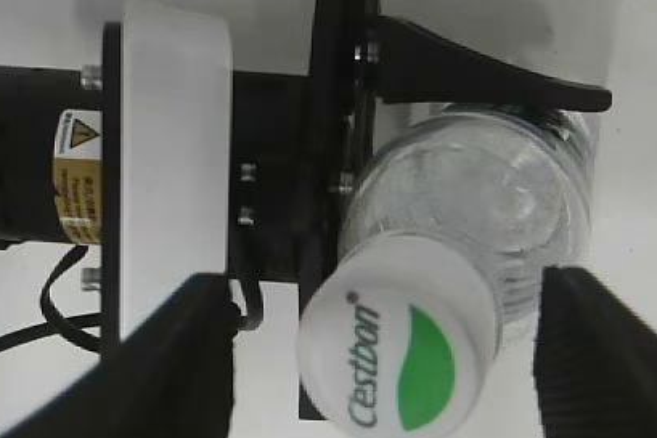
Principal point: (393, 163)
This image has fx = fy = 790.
Q1. camera frame is x right, y down, z forward. where is the bottle, in centimetres?
A1. (1.7, 0.8, 16.9)

